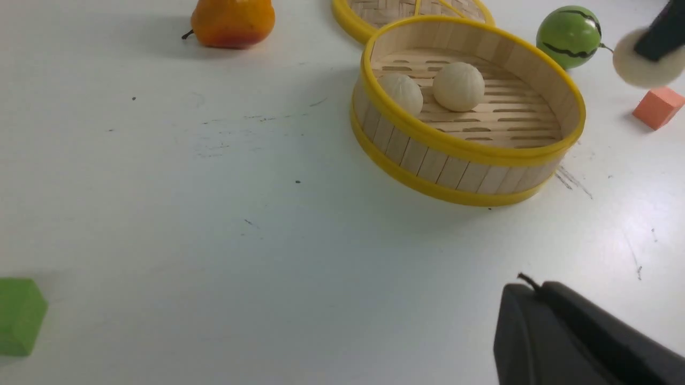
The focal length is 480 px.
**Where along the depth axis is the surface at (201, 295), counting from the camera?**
Around 33.6 cm

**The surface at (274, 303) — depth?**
Around 34.1 cm

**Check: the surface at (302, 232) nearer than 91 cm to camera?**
Yes

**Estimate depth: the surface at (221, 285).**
Around 34.4 cm

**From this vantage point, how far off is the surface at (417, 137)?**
Around 40.7 cm

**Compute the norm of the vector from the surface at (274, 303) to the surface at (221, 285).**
Around 4.0 cm

